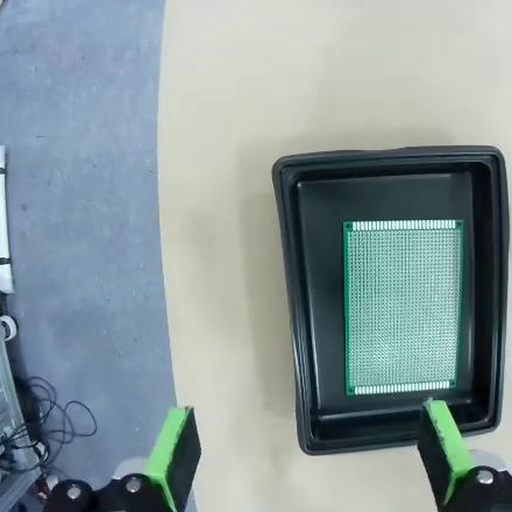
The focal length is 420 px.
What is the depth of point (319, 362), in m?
0.278
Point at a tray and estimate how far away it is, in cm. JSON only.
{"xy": [294, 300], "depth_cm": 24.1}
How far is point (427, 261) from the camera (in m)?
0.265
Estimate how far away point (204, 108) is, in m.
0.246
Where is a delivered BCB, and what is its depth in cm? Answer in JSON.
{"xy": [404, 306], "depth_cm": 27.1}
